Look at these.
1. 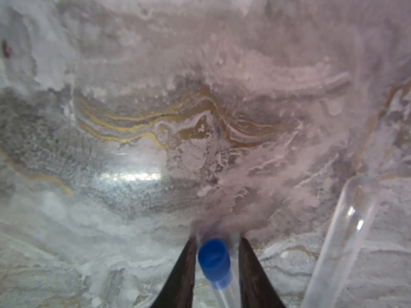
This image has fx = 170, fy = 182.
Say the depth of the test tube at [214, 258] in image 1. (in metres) 0.087 m
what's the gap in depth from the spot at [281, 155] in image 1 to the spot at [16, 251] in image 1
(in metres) 0.027 m
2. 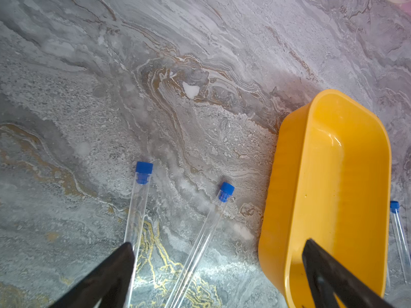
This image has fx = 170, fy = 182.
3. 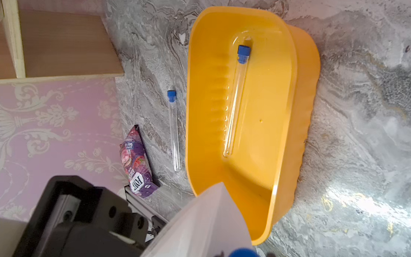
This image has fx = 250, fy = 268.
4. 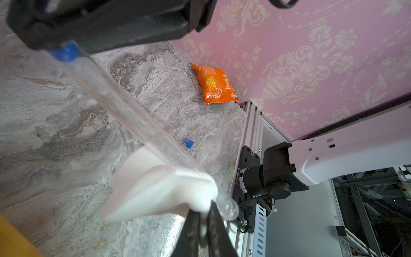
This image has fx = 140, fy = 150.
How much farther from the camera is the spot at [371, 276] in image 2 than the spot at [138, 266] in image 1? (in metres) 0.104 m
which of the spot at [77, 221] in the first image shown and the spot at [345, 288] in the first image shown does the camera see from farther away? the spot at [345, 288] in the first image shown
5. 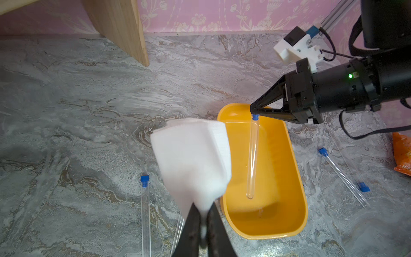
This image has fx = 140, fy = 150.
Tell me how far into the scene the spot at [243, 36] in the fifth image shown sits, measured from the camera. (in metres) 0.540 m
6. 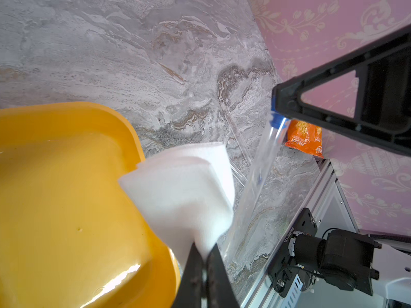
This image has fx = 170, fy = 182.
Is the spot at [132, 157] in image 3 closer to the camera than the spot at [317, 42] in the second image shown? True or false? false
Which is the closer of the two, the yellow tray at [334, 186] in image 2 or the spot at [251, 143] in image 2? the spot at [251, 143] in image 2
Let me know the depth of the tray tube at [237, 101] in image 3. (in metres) 0.351 m
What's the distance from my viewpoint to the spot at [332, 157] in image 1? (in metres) 0.073 m
